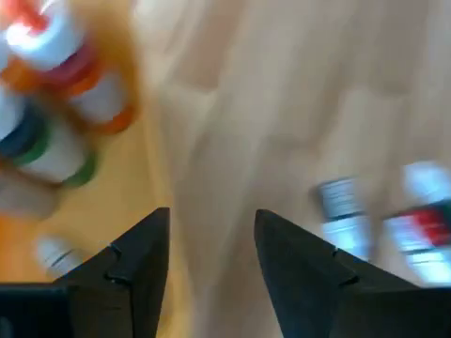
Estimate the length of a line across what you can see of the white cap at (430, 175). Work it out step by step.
Actual size ≈ 2.5 cm
Endpoints: (428, 161), (436, 201)
Size in pixels = sqrt((436 - 428)^2 + (201 - 161)^2) = 41 px
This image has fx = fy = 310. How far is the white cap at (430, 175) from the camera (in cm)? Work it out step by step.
Depth = focal length * actual size / size in pixels = 310 * 2.5 / 41 = 18.9 cm
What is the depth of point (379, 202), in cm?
18.8
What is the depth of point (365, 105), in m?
0.20
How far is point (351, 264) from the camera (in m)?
0.07
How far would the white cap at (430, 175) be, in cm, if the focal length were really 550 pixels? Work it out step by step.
Depth = focal length * actual size / size in pixels = 550 * 2.5 / 41 = 33.5 cm
